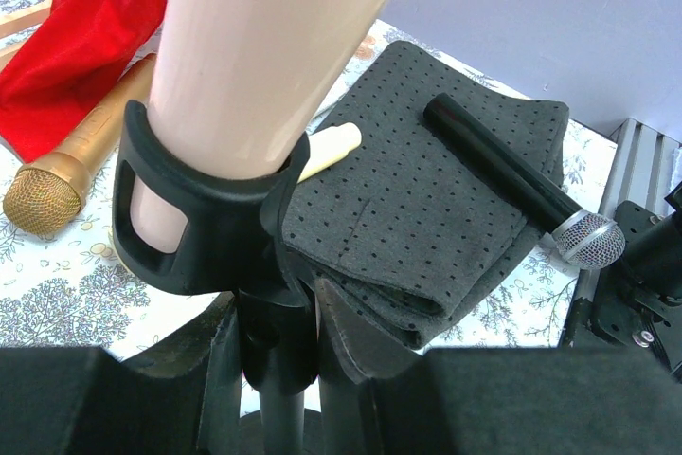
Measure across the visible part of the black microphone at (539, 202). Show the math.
Physical span ≈ 23.1 cm
Opposite edges: (422, 114), (615, 260)
Span in the image = √((615 - 422)² + (260 - 114)²) = 242 px
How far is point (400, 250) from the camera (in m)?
0.332
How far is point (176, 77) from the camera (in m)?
0.086
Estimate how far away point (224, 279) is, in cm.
11.1
